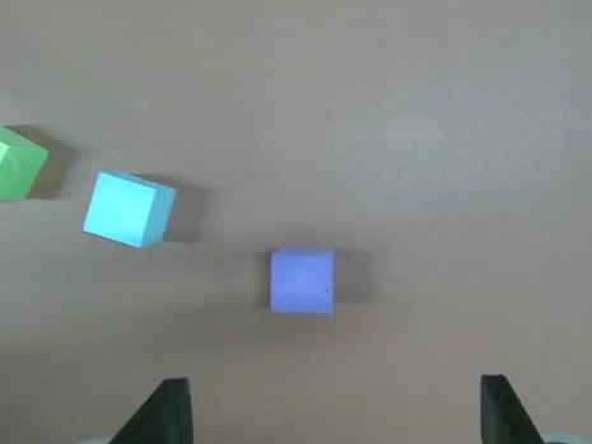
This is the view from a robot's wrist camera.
Question: What is the separation between the fingertips and the light blue block at 130,209 in m? No need to be exact. Digits only.
Answer: 0.40

